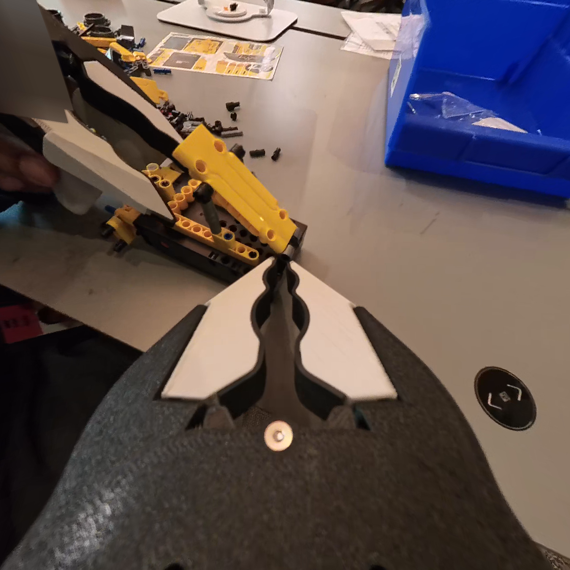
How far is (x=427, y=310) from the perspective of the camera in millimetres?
171

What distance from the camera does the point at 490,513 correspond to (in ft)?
0.147

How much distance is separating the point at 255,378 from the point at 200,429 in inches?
0.73

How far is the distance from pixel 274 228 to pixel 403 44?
0.317 m

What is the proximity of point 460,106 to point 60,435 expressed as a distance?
1.741 feet

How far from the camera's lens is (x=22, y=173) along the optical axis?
13.4cm

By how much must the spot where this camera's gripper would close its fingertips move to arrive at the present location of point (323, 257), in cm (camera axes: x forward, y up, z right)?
(3.8, 0.8, 3.1)

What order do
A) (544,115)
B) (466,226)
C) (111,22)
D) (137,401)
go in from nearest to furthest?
(137,401) < (466,226) < (544,115) < (111,22)

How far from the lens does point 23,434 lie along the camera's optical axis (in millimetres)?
208

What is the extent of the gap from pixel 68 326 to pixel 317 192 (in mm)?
346

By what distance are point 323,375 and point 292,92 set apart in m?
0.380

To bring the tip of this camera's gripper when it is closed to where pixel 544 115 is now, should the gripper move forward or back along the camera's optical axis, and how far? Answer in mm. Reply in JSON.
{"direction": "forward", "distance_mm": 141}

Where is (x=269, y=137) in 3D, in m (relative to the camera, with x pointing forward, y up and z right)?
(0.268, 0.165, -0.017)

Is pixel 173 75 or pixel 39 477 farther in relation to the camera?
pixel 173 75

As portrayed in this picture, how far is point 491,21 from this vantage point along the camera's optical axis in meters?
0.319

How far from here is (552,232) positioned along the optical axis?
0.702 feet

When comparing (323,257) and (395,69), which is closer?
(323,257)

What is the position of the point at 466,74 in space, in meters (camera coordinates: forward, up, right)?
(0.366, 0.322, 0.277)

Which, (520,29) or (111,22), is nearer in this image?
(520,29)

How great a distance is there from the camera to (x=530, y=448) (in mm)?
132

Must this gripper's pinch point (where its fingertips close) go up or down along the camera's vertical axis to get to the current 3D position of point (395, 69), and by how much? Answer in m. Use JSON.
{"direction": "up", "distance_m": 0.254}

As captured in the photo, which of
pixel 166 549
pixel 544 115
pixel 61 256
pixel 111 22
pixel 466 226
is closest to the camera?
pixel 166 549

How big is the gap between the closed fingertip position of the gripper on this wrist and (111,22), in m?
0.593

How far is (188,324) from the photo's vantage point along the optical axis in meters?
0.087

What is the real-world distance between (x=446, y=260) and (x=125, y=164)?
233mm

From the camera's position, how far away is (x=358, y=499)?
43 mm

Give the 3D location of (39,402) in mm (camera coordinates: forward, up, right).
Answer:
(227, -111, -233)
